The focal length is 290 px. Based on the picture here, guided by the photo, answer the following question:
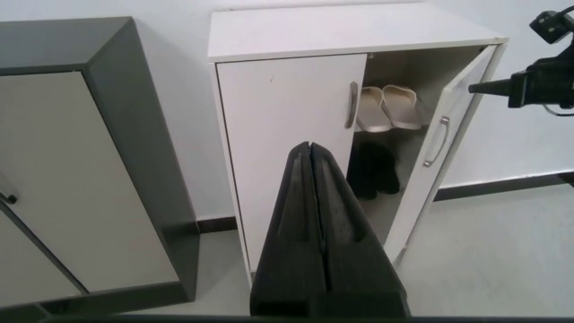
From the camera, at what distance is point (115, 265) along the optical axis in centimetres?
71.1

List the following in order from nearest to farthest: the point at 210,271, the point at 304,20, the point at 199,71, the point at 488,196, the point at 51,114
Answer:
the point at 51,114 < the point at 304,20 < the point at 199,71 < the point at 210,271 < the point at 488,196

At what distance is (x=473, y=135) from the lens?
1018 millimetres

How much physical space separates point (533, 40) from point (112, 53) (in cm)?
104.3

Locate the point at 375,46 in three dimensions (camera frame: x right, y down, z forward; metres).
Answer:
(0.144, -0.193, 0.472)

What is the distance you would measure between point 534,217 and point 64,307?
1.658m

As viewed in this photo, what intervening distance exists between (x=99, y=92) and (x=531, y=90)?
62.6 centimetres

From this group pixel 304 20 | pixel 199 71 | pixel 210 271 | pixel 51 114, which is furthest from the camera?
pixel 210 271

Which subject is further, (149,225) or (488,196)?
(488,196)

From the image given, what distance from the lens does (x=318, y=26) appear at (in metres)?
0.545

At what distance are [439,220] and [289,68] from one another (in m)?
0.945

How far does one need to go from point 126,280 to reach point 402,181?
77.6cm

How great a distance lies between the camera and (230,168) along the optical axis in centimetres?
57.8

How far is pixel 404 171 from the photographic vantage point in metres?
0.815

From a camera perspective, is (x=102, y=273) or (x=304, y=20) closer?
(x=304, y=20)

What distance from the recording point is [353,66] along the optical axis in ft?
1.608

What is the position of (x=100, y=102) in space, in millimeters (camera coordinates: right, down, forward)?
(-292, -98, 456)

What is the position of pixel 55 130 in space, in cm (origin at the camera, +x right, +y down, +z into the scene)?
(-37.4, -5.6, 46.9)

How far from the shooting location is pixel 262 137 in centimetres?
54.9

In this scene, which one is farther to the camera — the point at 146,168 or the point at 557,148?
the point at 557,148

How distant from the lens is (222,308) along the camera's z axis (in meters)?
0.879

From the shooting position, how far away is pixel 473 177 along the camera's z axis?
118.3cm

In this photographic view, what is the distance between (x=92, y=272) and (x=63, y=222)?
0.187 metres
